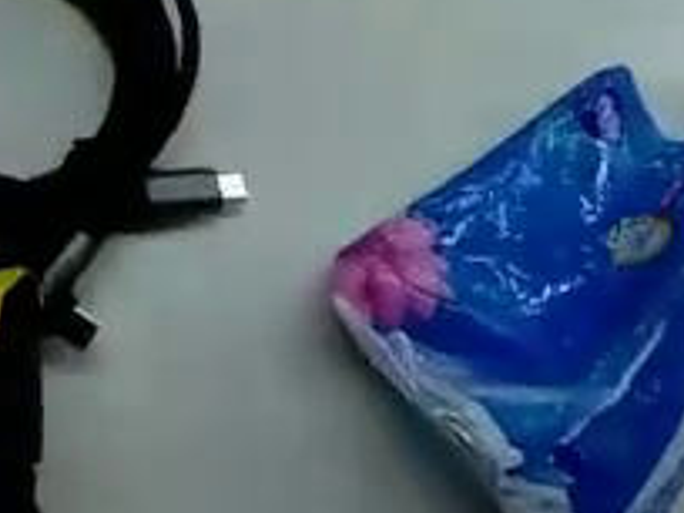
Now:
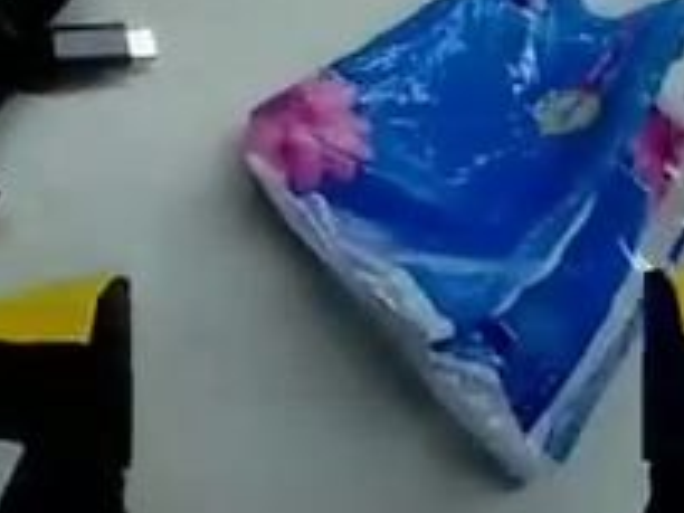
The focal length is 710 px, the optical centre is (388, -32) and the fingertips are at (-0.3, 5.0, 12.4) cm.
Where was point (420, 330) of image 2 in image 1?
[492, 459]
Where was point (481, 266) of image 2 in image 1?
[552, 396]
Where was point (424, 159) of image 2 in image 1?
[500, 294]
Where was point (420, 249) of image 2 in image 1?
[495, 382]
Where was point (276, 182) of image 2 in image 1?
[360, 322]
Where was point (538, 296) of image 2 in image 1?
[607, 421]
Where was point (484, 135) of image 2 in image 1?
[558, 268]
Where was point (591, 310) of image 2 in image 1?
[660, 430]
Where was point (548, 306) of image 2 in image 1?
[617, 429]
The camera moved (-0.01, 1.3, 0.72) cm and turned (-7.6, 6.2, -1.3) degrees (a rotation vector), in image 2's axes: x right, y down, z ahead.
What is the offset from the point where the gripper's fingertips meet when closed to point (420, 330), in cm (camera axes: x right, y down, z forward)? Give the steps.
Same point in image 1: (492, 459)
Lens distortion: too large to triangulate
Depth ≈ 11.4 cm
Right of the camera ≈ 0.6 cm
Down from the camera ≈ 6.4 cm
From the fingertips = (right, down, depth) - fingertips = (0.6, 6.4, 11.4) - (-0.3, 5.0, 12.4) = (0.9, 1.4, -1.0) cm
Would the fingertips close on that exact spot? maybe
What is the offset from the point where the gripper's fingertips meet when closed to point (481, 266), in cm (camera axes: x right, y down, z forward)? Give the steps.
Same point in image 1: (552, 396)
Lens distortion: too large to triangulate
Depth ≈ 13.4 cm
Right of the camera ≈ 1.9 cm
Down from the camera ≈ 6.0 cm
From the fingertips = (right, down, depth) - fingertips = (1.9, 6.0, 13.4) - (-0.3, 5.0, 12.4) = (2.2, 1.0, 1.0) cm
Would the fingertips close on that exact spot? maybe
